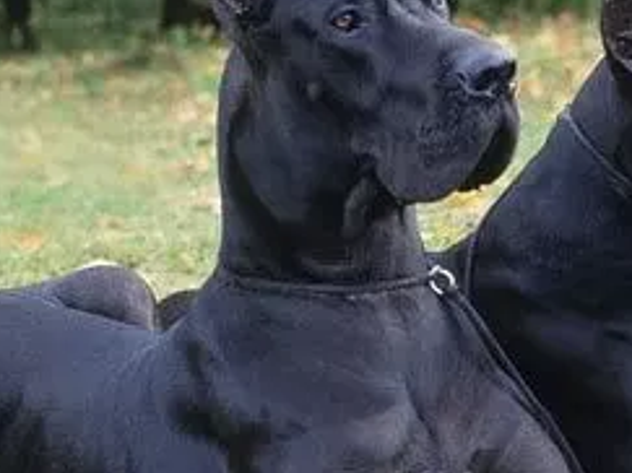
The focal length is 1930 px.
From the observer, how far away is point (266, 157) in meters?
3.22

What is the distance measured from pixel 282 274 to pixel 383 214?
20cm

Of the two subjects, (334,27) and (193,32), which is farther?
(193,32)

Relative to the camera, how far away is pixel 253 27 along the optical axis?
3232mm

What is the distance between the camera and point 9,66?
15720 millimetres

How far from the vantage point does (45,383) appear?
12.9 feet

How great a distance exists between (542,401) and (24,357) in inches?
43.5

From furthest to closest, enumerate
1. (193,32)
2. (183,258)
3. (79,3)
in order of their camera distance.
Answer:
(79,3) → (193,32) → (183,258)

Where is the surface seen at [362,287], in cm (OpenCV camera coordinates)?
(8, 9, 331)

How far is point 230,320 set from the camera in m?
3.37

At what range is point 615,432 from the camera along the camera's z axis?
11.8 feet

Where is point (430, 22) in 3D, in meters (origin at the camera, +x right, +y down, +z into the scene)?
(0.19, -0.35, 3.12)

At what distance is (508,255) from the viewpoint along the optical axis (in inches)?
150

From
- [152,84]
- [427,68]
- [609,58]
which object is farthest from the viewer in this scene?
[152,84]

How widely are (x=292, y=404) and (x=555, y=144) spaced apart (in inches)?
35.6

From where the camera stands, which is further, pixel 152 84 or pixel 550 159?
pixel 152 84

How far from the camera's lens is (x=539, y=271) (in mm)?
3740

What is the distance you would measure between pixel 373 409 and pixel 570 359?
23.7 inches

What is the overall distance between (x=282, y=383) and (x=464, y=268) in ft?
2.58

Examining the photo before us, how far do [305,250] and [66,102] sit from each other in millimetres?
10314

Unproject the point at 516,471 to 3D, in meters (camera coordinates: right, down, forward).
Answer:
(0.35, 0.41, 3.31)

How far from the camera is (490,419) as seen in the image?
3.34 meters
